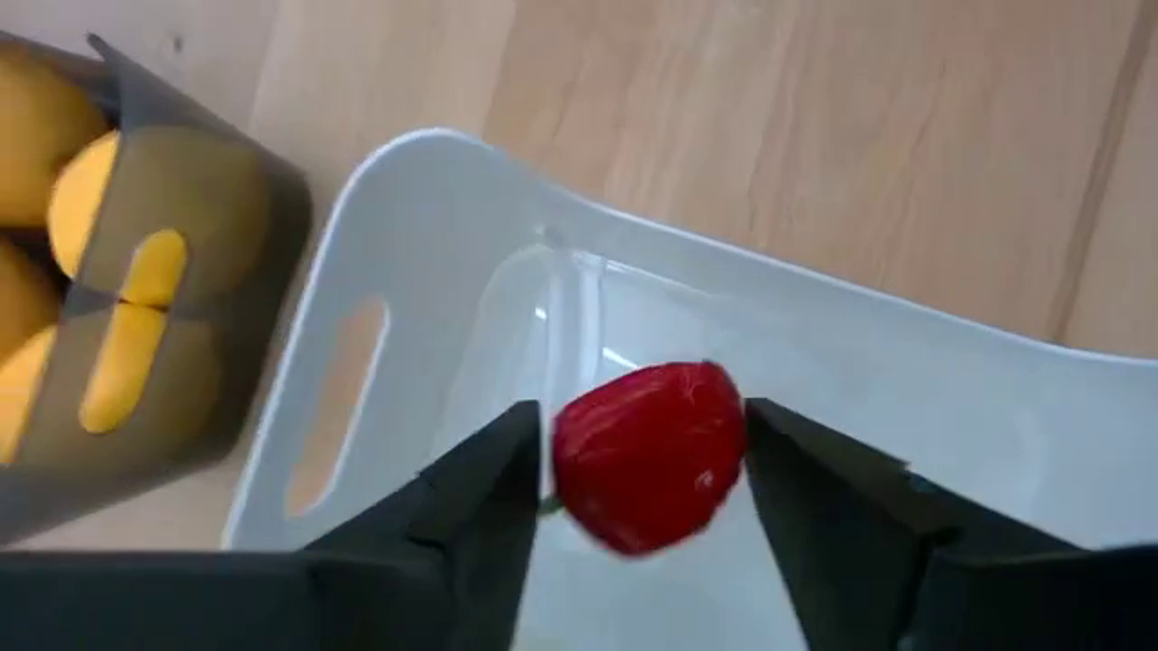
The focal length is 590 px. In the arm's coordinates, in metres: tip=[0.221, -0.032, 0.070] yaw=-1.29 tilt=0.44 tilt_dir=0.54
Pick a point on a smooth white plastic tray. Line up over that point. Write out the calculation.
Smooth white plastic tray: at (941, 391)
Going straight down, the gripper lands at: (638, 434)
Error right in the image ≈ 0.090 m
Error up in the image ≈ 0.006 m
Image right, in the arm's axes = (cos(yaw), sin(yaw)) = (cos(-1.29), sin(-1.29)) = (0.277, -0.961)
Image up, in the arm's axes = (-sin(yaw), cos(yaw)) = (0.961, 0.277)
Move = error right · image right + error up · image up = 0.090 · (0.277, -0.961) + 0.006 · (0.961, 0.277) = (0.031, -0.085) m
Target = tip + move = (0.221, -0.032) + (0.031, -0.085) = (0.252, -0.117) m
Distance to move = √(0.031² + (-0.085)²) = 0.090 m
Lined up already (within 0.02 m)? 0.090 ≥ 0.02, so no
